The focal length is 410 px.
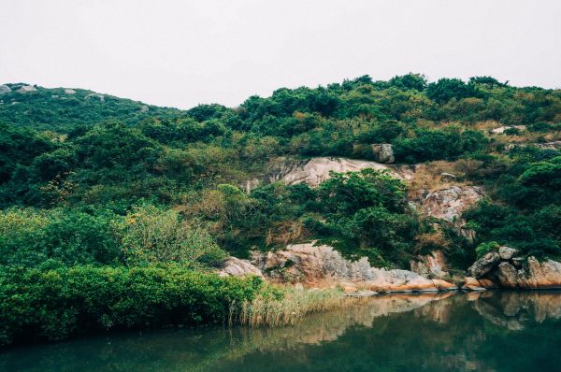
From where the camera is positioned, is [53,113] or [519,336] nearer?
[519,336]

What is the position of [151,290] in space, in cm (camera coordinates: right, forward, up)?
(-386, 1234, -310)

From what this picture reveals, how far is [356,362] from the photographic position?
9.27 metres

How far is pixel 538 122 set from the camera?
35188 millimetres

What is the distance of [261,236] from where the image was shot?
24000 mm

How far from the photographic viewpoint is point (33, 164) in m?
30.9

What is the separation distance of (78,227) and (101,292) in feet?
15.1

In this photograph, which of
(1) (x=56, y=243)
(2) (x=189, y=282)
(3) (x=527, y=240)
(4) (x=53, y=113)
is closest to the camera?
(2) (x=189, y=282)

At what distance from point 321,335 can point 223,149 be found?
23217 millimetres

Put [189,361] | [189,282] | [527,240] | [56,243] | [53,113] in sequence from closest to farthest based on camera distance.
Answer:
[189,361] < [189,282] < [56,243] < [527,240] < [53,113]

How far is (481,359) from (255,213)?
1668 cm

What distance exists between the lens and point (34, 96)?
217 ft

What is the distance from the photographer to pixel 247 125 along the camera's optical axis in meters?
41.8

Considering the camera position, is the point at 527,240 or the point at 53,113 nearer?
the point at 527,240

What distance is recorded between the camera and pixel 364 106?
133 ft

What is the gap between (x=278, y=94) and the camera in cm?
4684

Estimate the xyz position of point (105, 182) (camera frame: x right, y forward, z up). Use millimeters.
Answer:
(-12042, 28453, 225)

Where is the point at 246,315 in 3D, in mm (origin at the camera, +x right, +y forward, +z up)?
(-1096, 13305, -4159)

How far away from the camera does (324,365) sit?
9.07 metres

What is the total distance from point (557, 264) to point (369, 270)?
30.4ft

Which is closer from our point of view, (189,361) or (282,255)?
(189,361)

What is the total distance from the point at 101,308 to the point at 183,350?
10.5 feet

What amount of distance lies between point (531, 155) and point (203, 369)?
2885 centimetres
